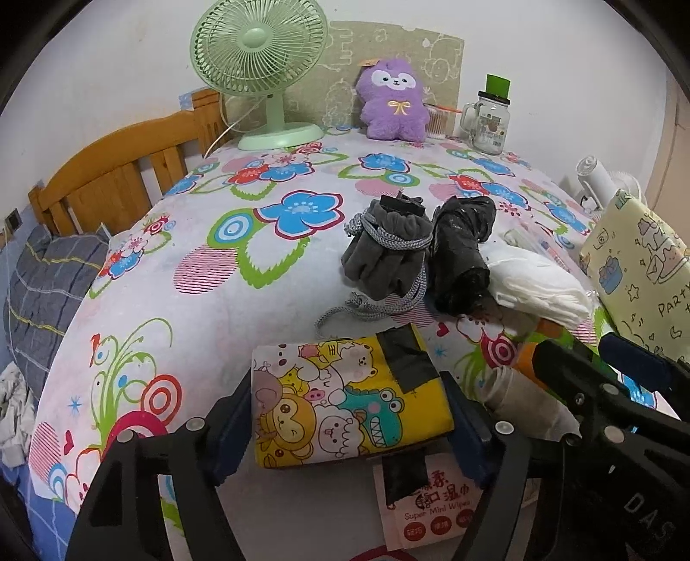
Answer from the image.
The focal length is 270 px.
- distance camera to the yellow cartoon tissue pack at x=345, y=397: 0.094 meters
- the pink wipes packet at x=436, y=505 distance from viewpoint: 0.078 meters
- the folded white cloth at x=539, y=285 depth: 0.113 meters
